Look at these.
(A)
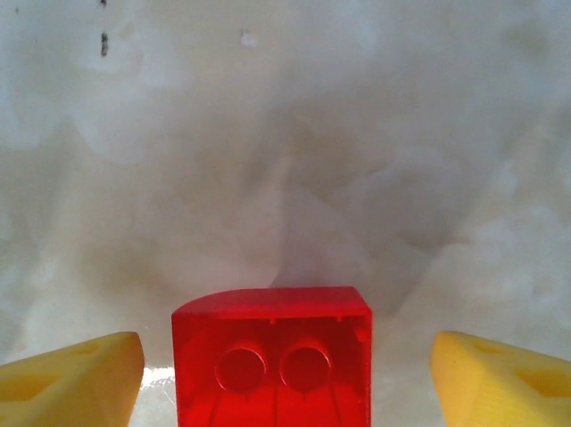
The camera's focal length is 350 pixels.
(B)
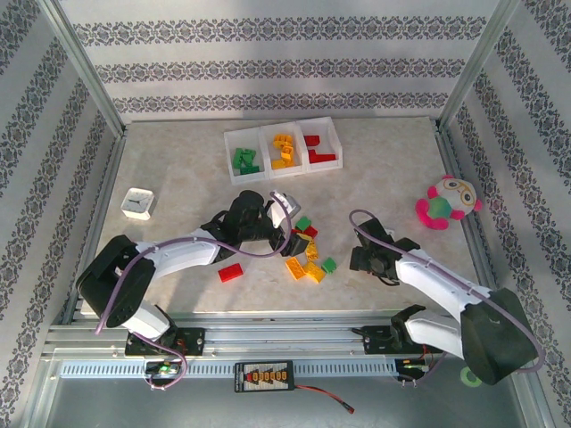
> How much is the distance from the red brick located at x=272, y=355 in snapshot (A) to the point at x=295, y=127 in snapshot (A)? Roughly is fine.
About 6 centimeters
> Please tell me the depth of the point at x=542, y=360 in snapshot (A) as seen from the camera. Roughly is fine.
About 7 centimeters
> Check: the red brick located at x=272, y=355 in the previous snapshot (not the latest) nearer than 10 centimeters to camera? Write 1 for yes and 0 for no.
1
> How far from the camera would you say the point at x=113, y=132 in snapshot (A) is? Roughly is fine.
About 10 centimeters
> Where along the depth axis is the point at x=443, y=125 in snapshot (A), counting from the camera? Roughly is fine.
About 10 centimeters
